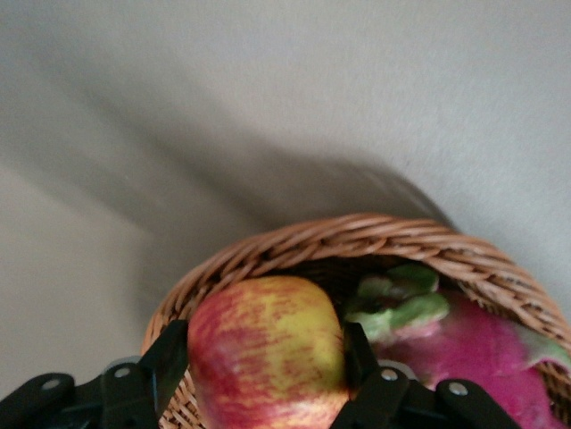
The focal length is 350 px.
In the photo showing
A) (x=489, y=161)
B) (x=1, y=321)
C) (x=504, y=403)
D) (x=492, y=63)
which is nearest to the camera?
(x=504, y=403)

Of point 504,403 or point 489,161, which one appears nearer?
point 504,403

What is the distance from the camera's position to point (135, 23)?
176 mm

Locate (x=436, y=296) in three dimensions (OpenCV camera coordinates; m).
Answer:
(0.069, 0.036, 0.161)

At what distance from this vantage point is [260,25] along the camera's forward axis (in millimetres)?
176

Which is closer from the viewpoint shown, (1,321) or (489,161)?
(489,161)

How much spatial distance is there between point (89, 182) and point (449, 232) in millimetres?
206

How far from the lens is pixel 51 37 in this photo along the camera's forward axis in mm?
179

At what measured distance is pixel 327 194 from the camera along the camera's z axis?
0.21 m

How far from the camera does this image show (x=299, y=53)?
181 millimetres

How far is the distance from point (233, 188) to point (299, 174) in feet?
0.14

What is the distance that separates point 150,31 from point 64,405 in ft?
0.56

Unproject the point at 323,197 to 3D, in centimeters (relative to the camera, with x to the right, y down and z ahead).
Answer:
(2.2, -1.3, 21.6)

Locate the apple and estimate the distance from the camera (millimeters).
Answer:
(266, 350), 127 millimeters

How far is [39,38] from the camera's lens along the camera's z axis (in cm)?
17.9

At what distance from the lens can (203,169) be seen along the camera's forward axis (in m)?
0.21

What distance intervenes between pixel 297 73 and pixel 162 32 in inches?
2.86

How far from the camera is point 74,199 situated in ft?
0.71
